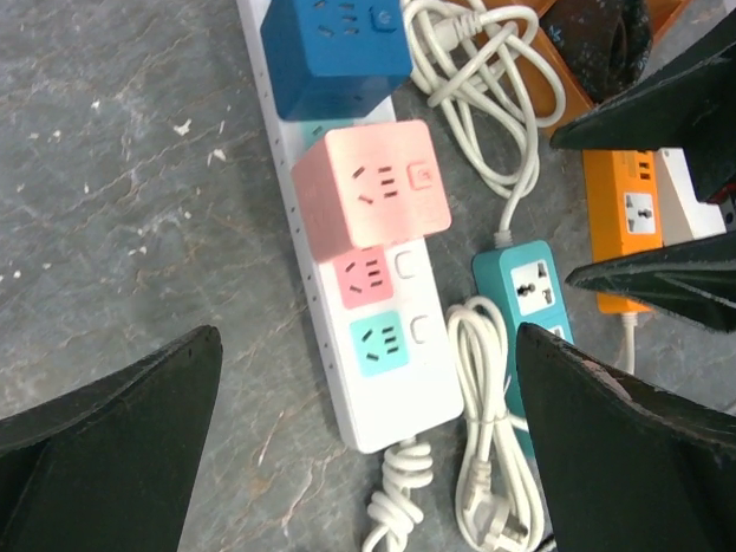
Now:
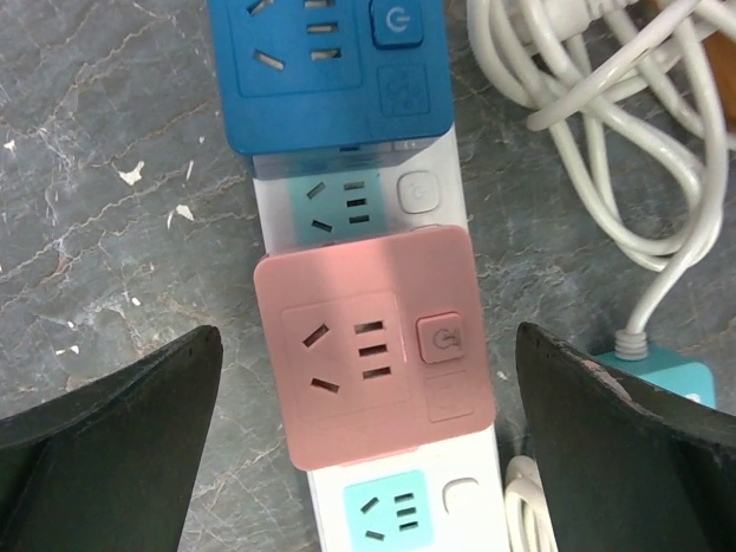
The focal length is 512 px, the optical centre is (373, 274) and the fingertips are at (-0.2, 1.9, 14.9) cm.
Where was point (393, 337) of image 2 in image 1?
[397, 175]
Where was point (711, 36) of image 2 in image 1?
[518, 57]
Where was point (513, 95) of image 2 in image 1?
[420, 84]
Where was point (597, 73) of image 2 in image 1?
[463, 69]
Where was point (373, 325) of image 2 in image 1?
[386, 168]
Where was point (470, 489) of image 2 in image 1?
[426, 325]
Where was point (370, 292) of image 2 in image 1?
[384, 150]
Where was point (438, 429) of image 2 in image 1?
[425, 227]
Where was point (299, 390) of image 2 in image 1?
[351, 202]
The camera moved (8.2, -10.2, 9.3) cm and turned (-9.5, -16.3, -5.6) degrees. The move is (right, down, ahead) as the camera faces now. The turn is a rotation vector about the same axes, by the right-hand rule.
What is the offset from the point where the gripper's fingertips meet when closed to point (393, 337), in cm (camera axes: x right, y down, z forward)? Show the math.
In image 1: (397, 175)
Lens distortion: small
Corrected for the turn = (397, 175) rotated by (9.5, 16.3, 5.6) degrees = (570, 84)
Shift in y = 84 − 337 = -253 px
Pixels from centre = 84 − 274 = -190 px
Depth = (focal length × move down − pixels from centre × move ahead) ÷ shift = (512 × (-10.2) − (-190) × 9.3) ÷ (-253) = (-5222.4 − (-1767)) ÷ (-253) = -3455.4 ÷ (-253) = 13.7 cm
Right of the camera = (x − centre x) × depth ÷ focal length = (393 − 373) × 13.7 ÷ 512 = 0.5 cm
Down from the camera = (y − centre y) × depth ÷ focal length = (337 − 274) × 13.7 ÷ 512 = 1.7 cm
Offset = (right, down, depth) − fingertips = (0.5, 1.7, 13.7) − (-0.2, 1.9, 14.9) = (0.7, -0.2, -1.2) cm
If I closed now, would that point be between the fingertips? maybe
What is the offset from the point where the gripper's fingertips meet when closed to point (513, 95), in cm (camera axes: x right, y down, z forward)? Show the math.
In image 1: (420, 84)
Lens distortion: small
Corrected for the turn = (420, 84) rotated by (9.5, 16.3, 5.6) degrees = (613, -26)
Shift in y = -26 − 95 = -121 px
Pixels from centre = -26 − 274 = -300 px
Depth = (focal length × move down − pixels from centre × move ahead) ÷ shift = (512 × (-10.2) − (-300) × 9.3) ÷ (-121) = (-5222.4 − (-2790)) ÷ (-121) = -2432.4 ÷ (-121) = 20.1 cm
Right of the camera = (x − centre x) × depth ÷ focal length = (513 − 373) × 20.1 ÷ 512 = 5.5 cm
Down from the camera = (y − centre y) × depth ÷ focal length = (95 − 274) × 20.1 ÷ 512 = -7.0 cm
Offset = (right, down, depth) − fingertips = (5.5, -7.0, 20.1) − (-0.2, 1.9, 14.9) = (5.7, -8.9, 5.2) cm
If I closed now, would that point be between the fingertips? no
